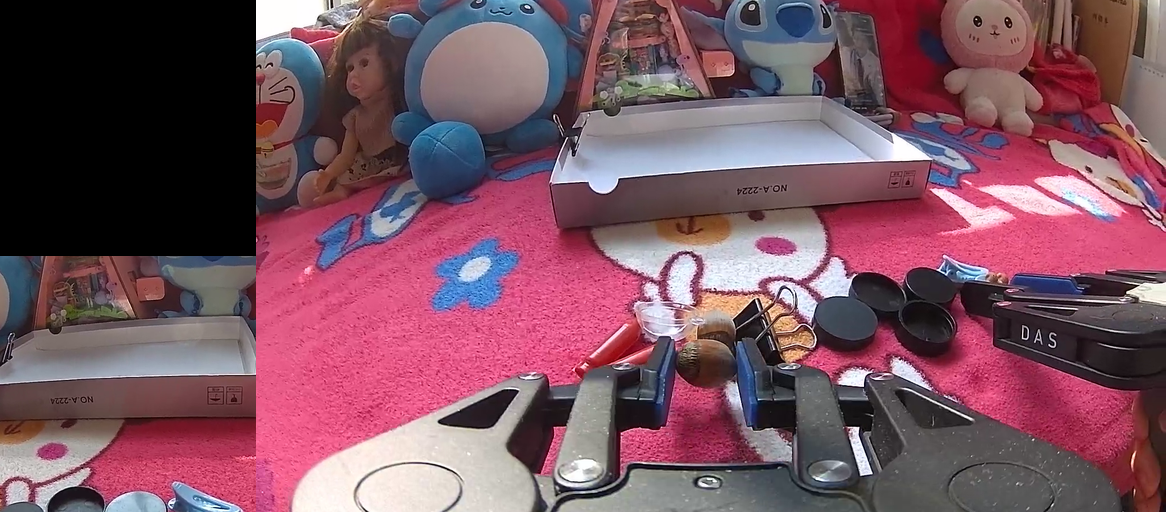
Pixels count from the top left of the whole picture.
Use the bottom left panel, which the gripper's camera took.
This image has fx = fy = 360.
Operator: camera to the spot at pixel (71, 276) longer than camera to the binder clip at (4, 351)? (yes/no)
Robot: Yes
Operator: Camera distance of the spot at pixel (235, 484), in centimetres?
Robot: That's 19.6 centimetres.
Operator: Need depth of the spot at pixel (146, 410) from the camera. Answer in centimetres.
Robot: Estimated at 28.0 centimetres.
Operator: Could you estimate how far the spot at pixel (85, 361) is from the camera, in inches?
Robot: It's roughly 17.5 inches from the lens.
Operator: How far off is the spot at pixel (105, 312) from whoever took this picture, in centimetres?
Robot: The depth is 51.2 centimetres.
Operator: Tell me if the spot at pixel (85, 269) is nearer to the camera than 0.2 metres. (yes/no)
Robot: No
